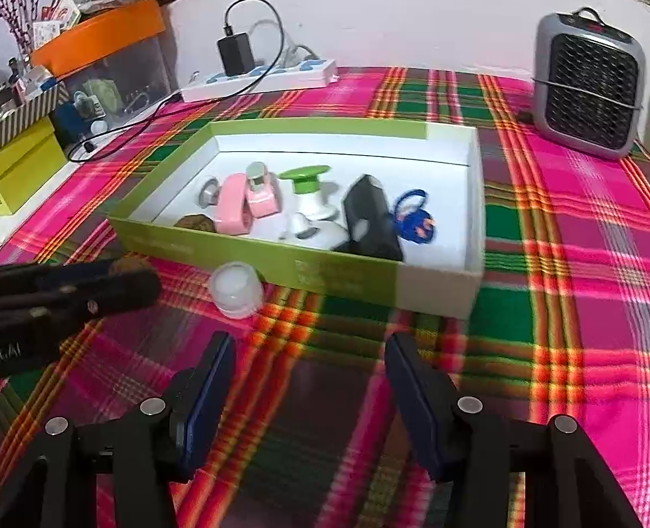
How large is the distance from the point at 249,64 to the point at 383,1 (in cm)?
24.0

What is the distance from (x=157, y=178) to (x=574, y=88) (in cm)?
37.7

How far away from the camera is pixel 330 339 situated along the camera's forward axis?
0.165 meters

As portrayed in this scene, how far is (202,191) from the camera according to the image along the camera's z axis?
259 mm

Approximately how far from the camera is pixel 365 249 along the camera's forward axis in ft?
0.571

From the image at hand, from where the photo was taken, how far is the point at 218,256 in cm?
19.2

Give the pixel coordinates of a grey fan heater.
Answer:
(588, 88)

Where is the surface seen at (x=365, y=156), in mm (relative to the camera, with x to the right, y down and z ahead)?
(35, -90, 275)

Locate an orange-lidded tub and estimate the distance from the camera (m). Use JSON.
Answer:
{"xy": [104, 35], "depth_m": 0.375}

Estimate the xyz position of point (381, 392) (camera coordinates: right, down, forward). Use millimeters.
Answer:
(25, 57, 143)

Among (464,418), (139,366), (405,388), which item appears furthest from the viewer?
(139,366)

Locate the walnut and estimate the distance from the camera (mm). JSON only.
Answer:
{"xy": [130, 263], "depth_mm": 156}

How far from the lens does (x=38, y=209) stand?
337mm

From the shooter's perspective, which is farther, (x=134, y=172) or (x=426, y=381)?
(x=134, y=172)

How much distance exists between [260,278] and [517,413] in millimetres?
152

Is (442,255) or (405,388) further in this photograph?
(442,255)

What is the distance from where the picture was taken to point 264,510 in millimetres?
111

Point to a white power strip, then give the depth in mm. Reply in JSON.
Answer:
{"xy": [291, 78], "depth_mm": 434}

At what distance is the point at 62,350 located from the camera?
0.575ft

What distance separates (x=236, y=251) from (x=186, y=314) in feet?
0.160

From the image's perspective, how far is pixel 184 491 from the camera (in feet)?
0.383
